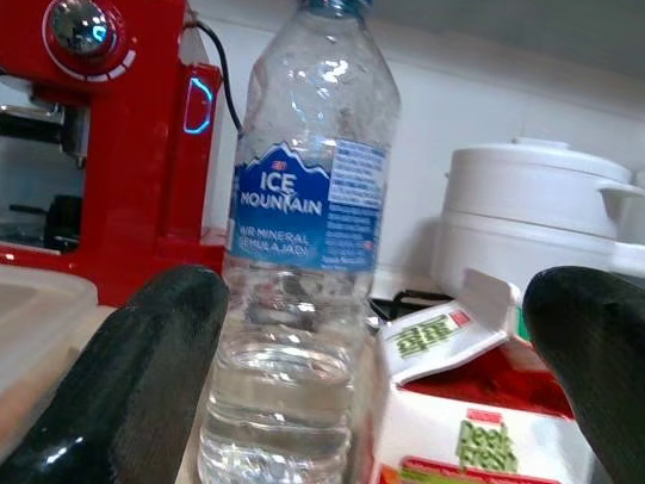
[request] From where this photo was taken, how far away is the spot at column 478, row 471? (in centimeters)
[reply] Looks like 14.6 centimeters.
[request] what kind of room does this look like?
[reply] a kitchen
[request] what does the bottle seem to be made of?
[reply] it looks like it's made of clear plastic.
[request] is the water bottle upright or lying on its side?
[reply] standing upright
